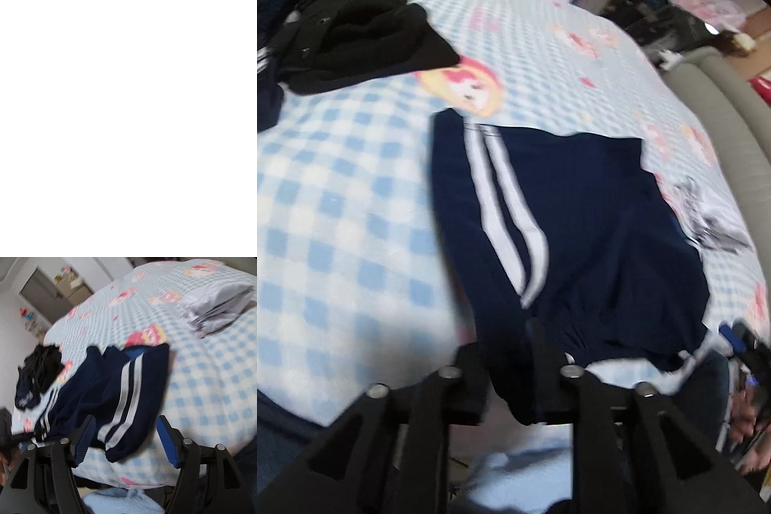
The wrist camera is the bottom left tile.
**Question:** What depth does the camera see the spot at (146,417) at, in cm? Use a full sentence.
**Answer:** Seen from the camera, the spot at (146,417) lies at a depth of 17.3 cm.

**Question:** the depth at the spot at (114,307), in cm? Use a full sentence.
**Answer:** The depth of the spot at (114,307) is 53.4 cm.

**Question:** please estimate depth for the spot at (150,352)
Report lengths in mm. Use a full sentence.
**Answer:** The distance between the lens and the spot at (150,352) is 203 mm.

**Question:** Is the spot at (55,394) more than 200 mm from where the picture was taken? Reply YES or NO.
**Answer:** YES

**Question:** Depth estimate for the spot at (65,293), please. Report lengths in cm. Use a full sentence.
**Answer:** The spot at (65,293) is at a depth of 153.7 cm.

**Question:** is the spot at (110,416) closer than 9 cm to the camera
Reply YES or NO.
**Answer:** NO

